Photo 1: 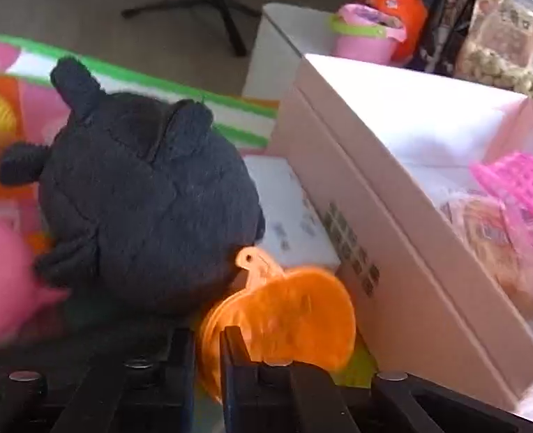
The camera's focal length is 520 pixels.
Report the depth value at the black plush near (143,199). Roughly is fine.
159 mm
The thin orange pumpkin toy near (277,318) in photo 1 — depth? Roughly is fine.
152 mm
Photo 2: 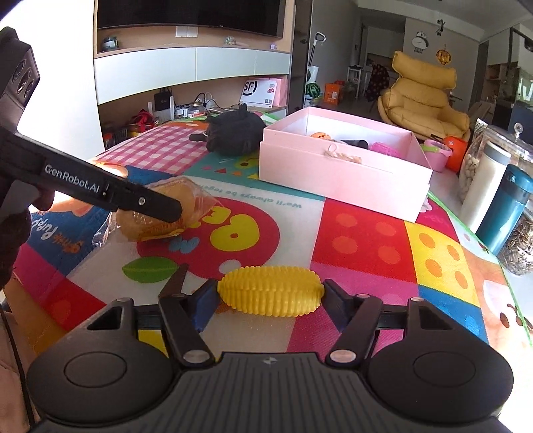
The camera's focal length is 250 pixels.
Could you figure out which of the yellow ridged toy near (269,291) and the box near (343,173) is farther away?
The box
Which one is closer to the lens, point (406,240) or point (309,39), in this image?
Point (406,240)
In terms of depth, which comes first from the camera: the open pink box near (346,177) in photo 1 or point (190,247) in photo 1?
Point (190,247) in photo 1
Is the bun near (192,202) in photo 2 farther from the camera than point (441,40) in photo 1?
No
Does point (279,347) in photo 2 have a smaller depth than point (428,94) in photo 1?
Yes
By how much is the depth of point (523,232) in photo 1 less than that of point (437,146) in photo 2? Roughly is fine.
469 mm
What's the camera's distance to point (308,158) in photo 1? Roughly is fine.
251 mm
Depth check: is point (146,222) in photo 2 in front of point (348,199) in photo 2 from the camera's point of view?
Yes
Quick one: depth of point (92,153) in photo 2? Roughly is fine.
789 mm
